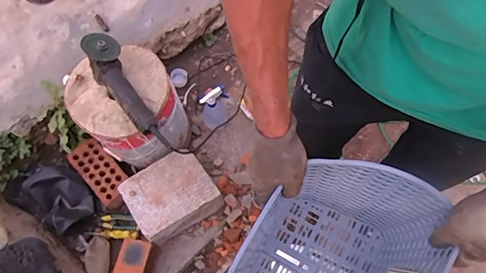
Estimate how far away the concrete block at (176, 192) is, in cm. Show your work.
Edges: (133, 217), (207, 174)
Actual size ≈ 27.1 cm
Apparent size = √((207 - 133)² + (217 - 174)²) = 86 px
Focal length ≈ 380 px
Depth = focal length · actual size / apparent size = 380 · 27.1 / 86 = 119.7 cm
